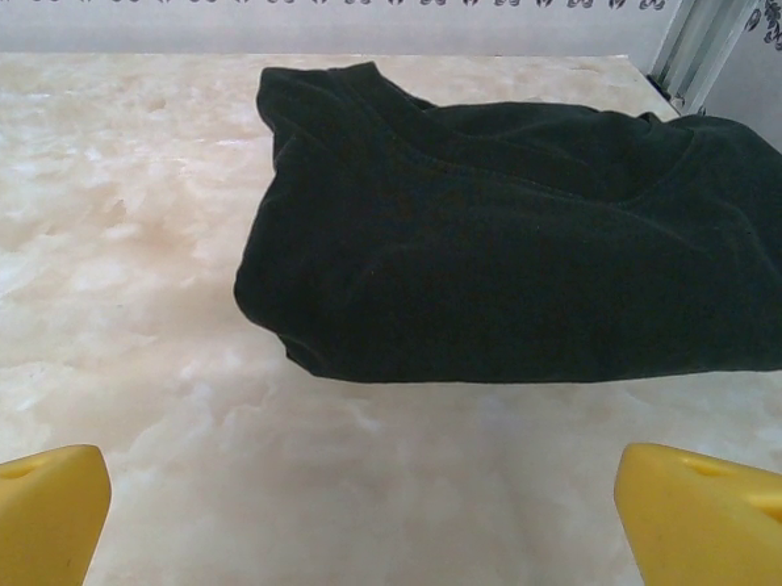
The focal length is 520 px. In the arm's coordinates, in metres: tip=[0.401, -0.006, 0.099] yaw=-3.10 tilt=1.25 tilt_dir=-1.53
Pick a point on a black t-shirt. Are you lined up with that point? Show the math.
Black t-shirt: at (506, 245)
Spot straight below the gripper: below the picture
Error right in the picture ~ 0.054 m
Error up in the picture ~ 0.104 m
Picture right, in the arm's axes = (cos(yaw), sin(yaw)) = (cos(-3.10), sin(-3.10)) = (-0.999, -0.042)
Picture up, in the arm's axes = (-sin(yaw), cos(yaw)) = (0.042, -0.999)
Move = error right * picture right + error up * picture up = 0.054 * (-0.999, -0.042) + 0.104 * (0.042, -0.999) = (-0.050, -0.106) m
New position = tip + move = (0.401, -0.006) + (-0.050, -0.106) = (0.351, -0.112) m
Distance to move = sqrt((-0.050)**2 + (-0.106)**2) = 0.117 m
Lined up (within 0.02 m)? 0.117 >= 0.02, so no
